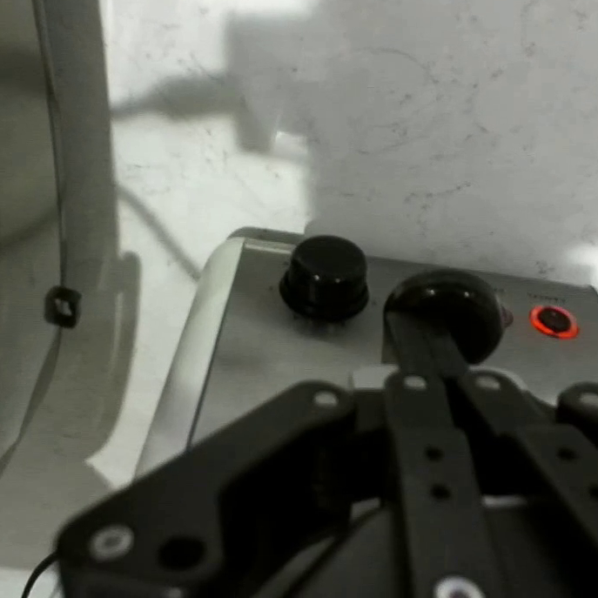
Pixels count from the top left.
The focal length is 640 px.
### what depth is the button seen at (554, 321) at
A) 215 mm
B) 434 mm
A

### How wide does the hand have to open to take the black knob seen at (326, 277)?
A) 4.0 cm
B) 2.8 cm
B

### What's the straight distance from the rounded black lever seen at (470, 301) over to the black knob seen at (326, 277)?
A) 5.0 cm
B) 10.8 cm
A

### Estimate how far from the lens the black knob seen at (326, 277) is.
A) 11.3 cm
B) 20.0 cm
B

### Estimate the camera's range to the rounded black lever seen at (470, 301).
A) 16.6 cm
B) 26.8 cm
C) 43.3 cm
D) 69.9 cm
A

